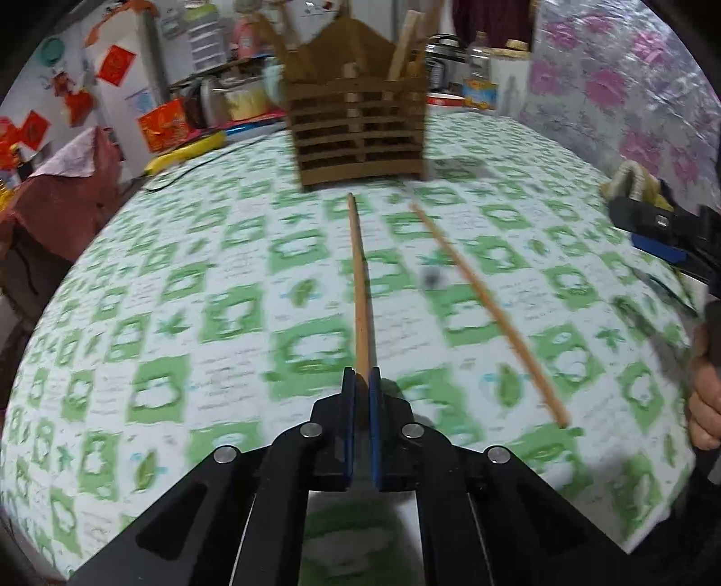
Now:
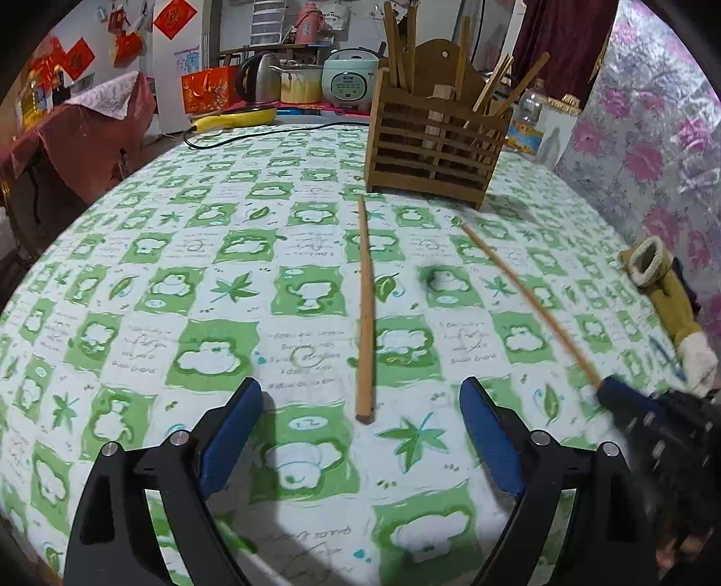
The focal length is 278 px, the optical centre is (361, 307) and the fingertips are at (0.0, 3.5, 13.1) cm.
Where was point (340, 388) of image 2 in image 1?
[255, 403]
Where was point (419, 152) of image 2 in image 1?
[342, 138]
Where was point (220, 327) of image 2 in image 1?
[161, 365]
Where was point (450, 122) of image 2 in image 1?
[365, 99]
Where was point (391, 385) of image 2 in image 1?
[304, 394]
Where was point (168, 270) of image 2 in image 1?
[125, 321]
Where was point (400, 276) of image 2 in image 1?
[323, 276]
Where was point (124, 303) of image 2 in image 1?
[96, 358]
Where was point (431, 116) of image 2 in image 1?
[347, 98]
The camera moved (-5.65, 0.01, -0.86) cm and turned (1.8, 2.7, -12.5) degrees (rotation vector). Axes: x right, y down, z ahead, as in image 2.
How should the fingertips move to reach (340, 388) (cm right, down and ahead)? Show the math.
Same point in image 1: (255, 403)
Lens distortion: too large to triangulate
Depth ≈ 12.4 cm
Right of the camera = (x − centre x) × depth ÷ focal length = (340 − 361) × 12.4 ÷ 278 = -0.9 cm
Down from the camera = (y − centre y) × depth ÷ focal length = (388 − 307) × 12.4 ÷ 278 = 3.6 cm
Offset = (right, down, depth) − fingertips = (-0.9, 3.6, 12.4) − (0.0, 3.5, 13.1) = (-0.9, 0.1, -0.7) cm
Is that point where the fingertips would close? yes
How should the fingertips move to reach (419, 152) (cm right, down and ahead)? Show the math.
Same point in image 1: (342, 138)
Lens distortion: too large to triangulate
Depth ≈ 25.0 cm
Right of the camera ≈ 6.0 cm
Down from the camera ≈ -16.0 cm
Offset = (right, down, depth) − fingertips = (6.0, -16.0, 25.0) − (0.0, 3.5, 13.1) = (6.0, -19.5, 11.9) cm
Is that point where the fingertips would close? no
